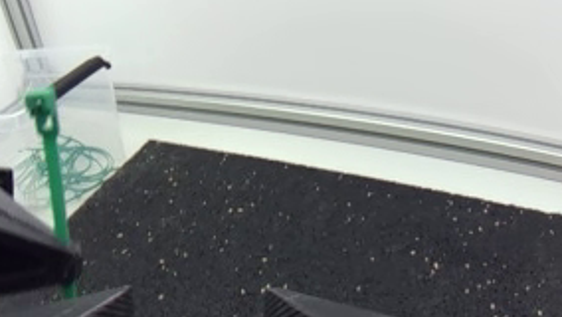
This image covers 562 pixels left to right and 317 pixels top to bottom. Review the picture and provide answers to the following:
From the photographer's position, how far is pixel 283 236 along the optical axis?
1.534 ft

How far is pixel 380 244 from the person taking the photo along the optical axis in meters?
0.447

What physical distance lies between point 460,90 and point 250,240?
0.337 meters

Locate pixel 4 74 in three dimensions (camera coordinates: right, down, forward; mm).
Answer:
(-453, -148, 640)

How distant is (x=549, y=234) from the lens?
42.7 centimetres

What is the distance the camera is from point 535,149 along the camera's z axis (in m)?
0.511

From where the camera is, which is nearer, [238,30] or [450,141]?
[450,141]

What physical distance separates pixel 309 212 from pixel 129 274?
20.5cm

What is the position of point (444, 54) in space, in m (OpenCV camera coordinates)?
(0.213, -0.133, 0.545)

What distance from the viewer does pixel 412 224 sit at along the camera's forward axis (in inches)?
18.26

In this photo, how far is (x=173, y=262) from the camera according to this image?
1.475 ft

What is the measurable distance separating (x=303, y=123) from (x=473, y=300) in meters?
0.352

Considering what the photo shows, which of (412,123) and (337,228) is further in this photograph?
(412,123)

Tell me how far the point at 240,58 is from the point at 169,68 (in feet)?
0.473

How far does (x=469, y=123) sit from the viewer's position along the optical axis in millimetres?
569

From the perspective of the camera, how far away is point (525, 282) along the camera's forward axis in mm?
384

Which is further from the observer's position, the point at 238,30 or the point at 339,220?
the point at 238,30

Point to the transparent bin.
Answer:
[86, 123]
